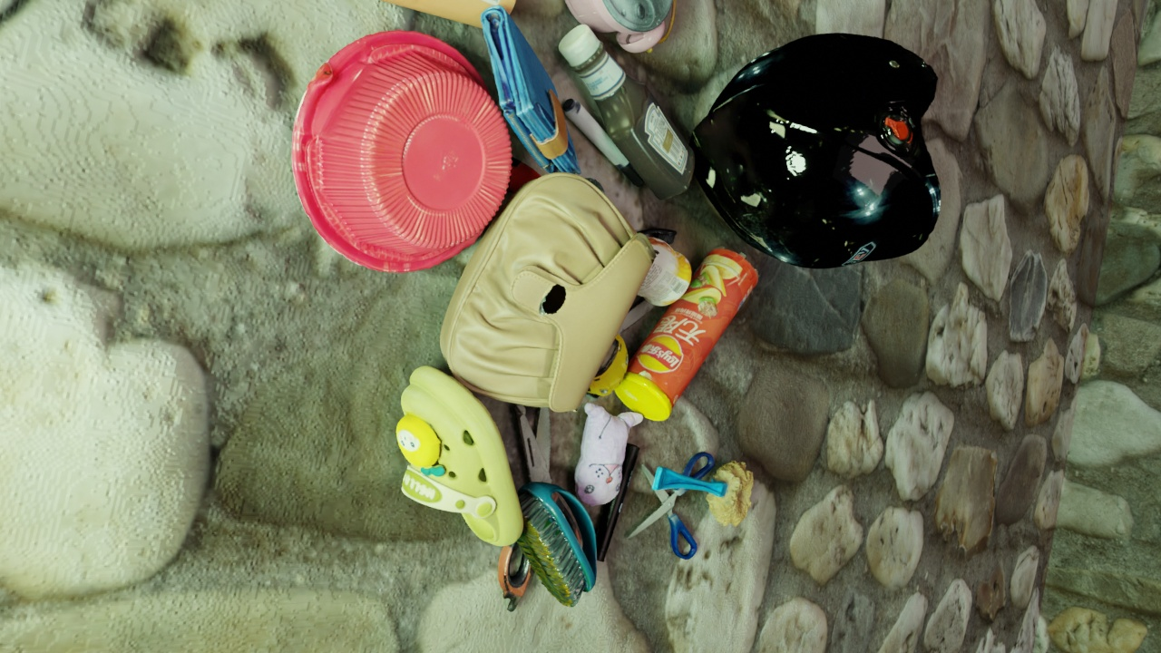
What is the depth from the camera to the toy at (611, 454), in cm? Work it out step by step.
Edge pixels: (608, 412), (587, 505)
Actual size across the view ≈ 10.2 cm
Size in the image = √((608 − 587)² + (505 − 412)²) = 95 px
Focal length ≈ 830 px
Depth = focal length × actual size ÷ size in the image = 830 × 10.2 ÷ 95 = 89.1 cm
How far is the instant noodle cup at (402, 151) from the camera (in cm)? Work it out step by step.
Edge pixels: (402, 30), (402, 271)
Actual size across the view ≈ 19.1 cm
Size in the image = 271 − 30 = 241 px
Depth = focal length × actual size ÷ size in the image = 830 × 19.1 ÷ 241 = 65.8 cm
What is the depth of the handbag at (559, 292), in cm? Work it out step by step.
Edge pixels: (590, 180), (482, 394)
Actual size across the view ≈ 20.8 cm
Size in the image = √((590 − 482)² + (394 − 180)²) = 240 px
Depth = focal length × actual size ÷ size in the image = 830 × 20.8 ÷ 240 = 71.9 cm
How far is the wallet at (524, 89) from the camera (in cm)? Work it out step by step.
Edge pixels: (495, 5), (553, 172)
Actual size across the view ≈ 15.1 cm
Size in the image = √((553 − 495)² + (172 − 5)²) = 177 px
Depth = focal length × actual size ÷ size in the image = 830 × 15.1 ÷ 177 = 70.8 cm
